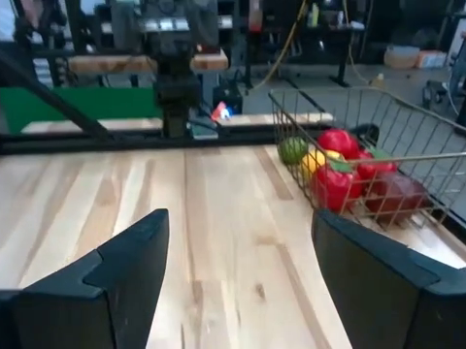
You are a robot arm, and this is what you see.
estimated width of the red fruit near (396, 198): 7cm
distance from camera to the red tomato near (335, 140): 54cm
the red fruit near (396, 198) distance from the red tomato near (335, 140): 16cm
the red fruit near (396, 198) camera distance: 40cm
